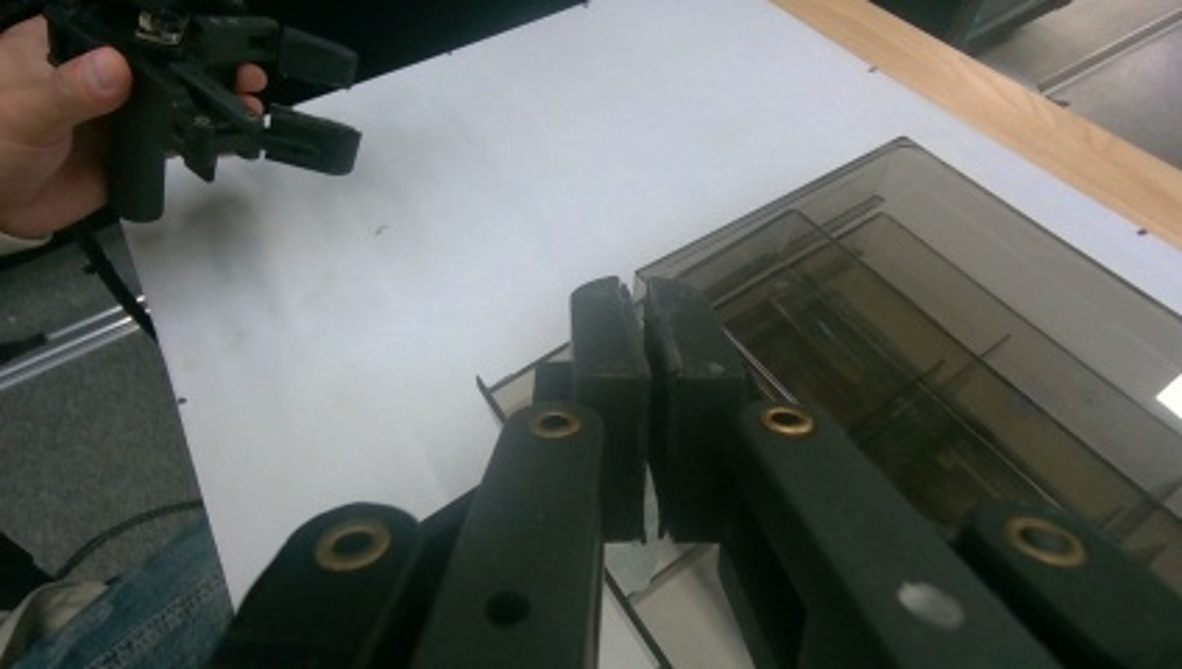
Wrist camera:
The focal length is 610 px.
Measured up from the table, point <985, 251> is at 8.0cm.
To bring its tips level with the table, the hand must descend 16.4cm.
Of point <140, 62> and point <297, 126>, point <140, 62> is higher.
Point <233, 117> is 9.9cm above the table.
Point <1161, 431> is 6.2cm above the table.
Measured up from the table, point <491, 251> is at 0.0cm.
